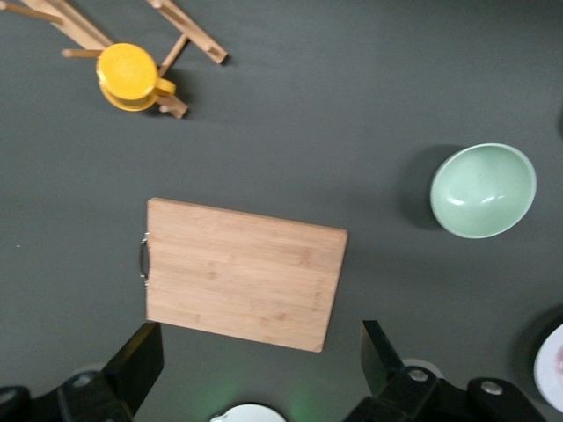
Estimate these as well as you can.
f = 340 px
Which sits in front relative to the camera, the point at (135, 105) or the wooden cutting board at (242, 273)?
the point at (135, 105)
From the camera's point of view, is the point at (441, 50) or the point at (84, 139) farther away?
the point at (84, 139)
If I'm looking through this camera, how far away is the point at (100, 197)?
58.5 cm
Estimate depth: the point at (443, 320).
59.1 cm
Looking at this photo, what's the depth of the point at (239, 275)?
59.0 cm
